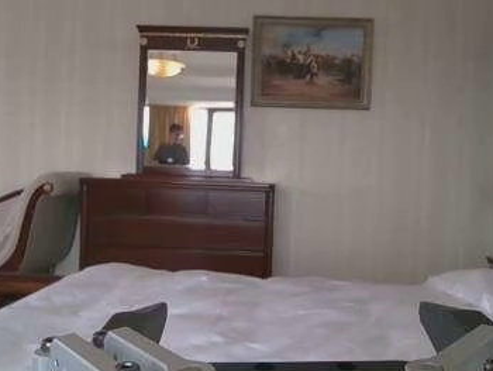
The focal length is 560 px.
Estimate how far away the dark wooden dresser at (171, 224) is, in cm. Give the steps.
True size: about 112.9 cm
Edge pixels: (81, 220), (273, 229)
Size in pixels = sqrt((273 - 81)^2 + (229 - 220)^2) = 192 px
Distance = focal length * true size / size in pixels = 560 * 112.9 / 192 = 329.3 cm
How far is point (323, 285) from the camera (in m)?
1.65
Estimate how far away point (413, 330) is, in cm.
117.6
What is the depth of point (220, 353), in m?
1.00
